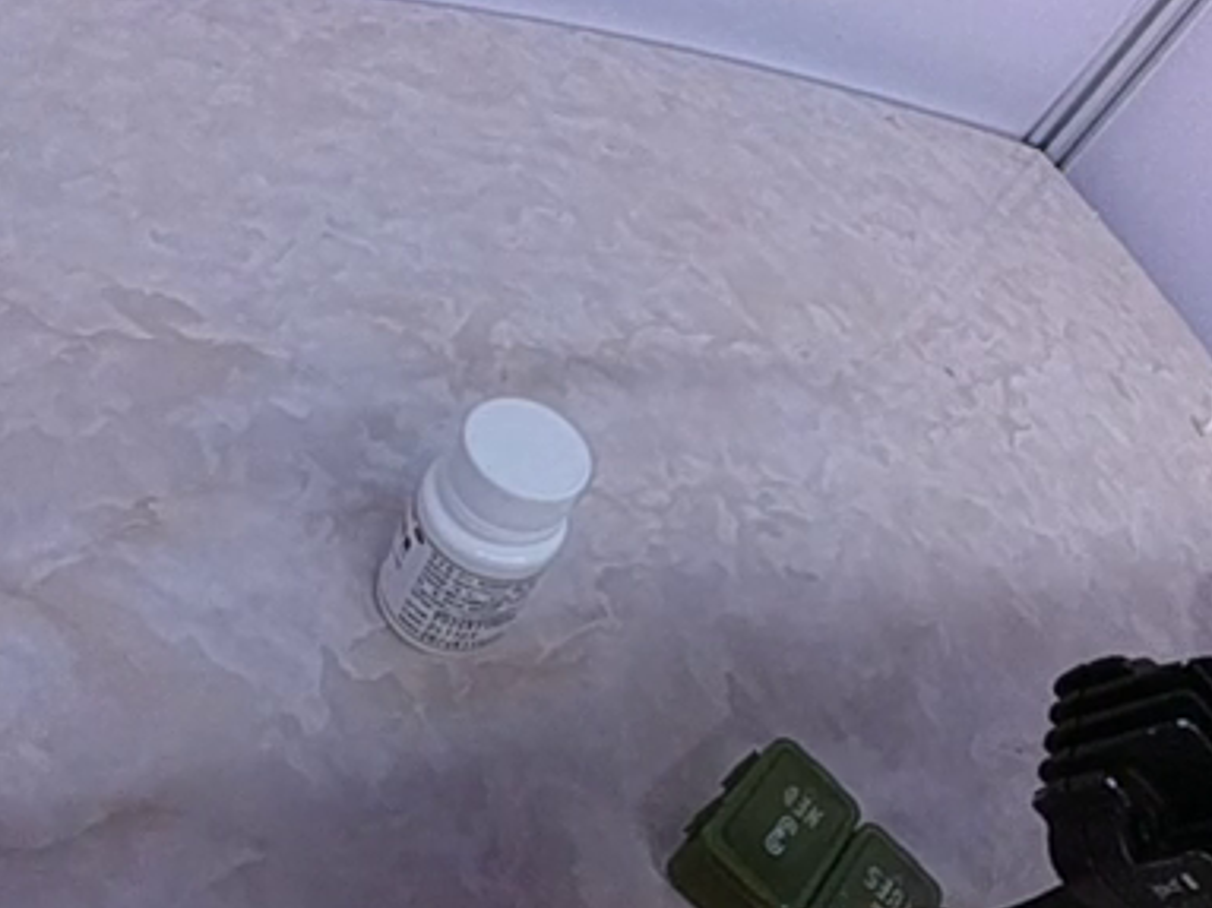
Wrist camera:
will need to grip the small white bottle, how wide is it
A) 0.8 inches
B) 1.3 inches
B
